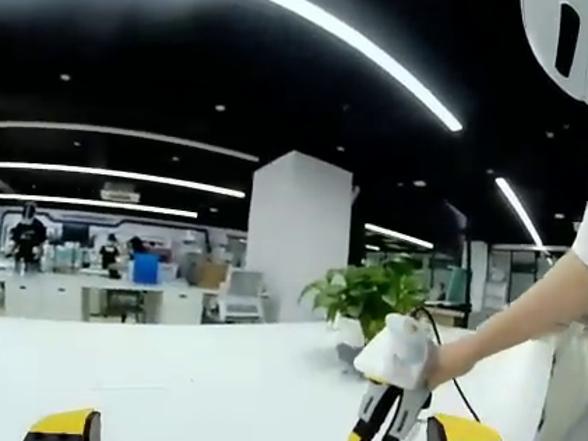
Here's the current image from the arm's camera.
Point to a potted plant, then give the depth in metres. (x=372, y=302), 0.75 m
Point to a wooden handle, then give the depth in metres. Not visible
